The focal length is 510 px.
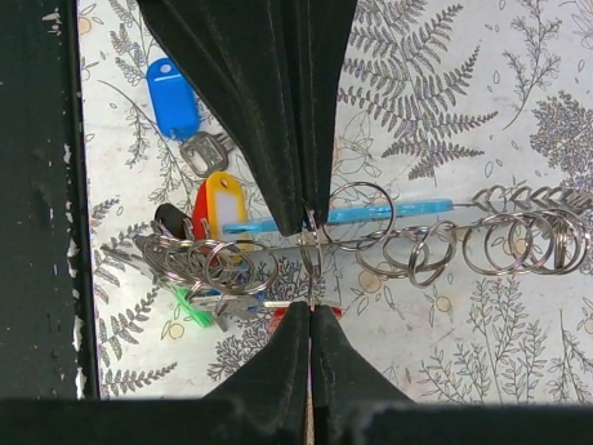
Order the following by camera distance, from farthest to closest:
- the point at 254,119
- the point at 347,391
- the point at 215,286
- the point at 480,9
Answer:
the point at 480,9
the point at 215,286
the point at 254,119
the point at 347,391

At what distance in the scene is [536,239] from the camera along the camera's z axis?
279 millimetres

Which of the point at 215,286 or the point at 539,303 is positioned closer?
the point at 215,286

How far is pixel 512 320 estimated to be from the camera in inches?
10.50

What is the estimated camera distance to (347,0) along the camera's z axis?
0.359 feet

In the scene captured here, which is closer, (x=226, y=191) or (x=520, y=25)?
(x=226, y=191)

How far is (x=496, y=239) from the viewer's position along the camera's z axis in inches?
10.93

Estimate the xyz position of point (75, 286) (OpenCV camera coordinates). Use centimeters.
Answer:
(-10.8, 3.2, 24.7)

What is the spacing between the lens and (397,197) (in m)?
0.277

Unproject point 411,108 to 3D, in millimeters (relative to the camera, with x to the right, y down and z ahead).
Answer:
(66, -65, 292)

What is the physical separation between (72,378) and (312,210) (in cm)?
16.6

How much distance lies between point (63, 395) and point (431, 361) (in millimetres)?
181

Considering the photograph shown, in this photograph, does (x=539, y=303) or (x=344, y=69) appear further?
(x=344, y=69)

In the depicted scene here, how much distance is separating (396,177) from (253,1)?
0.189 metres

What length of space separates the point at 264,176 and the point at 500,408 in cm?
10.5

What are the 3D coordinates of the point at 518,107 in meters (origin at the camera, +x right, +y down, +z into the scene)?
(0.133, -0.068, 0.300)

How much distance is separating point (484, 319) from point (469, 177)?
8.0 centimetres

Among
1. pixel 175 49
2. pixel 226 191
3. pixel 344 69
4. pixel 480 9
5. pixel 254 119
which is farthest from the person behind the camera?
pixel 480 9

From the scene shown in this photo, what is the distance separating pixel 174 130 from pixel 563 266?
0.225 metres

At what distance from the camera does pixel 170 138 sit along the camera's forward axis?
270 mm

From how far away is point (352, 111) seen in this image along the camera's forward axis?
287 mm

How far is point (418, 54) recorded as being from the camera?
0.988 feet

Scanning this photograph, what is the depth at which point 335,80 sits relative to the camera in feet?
0.391
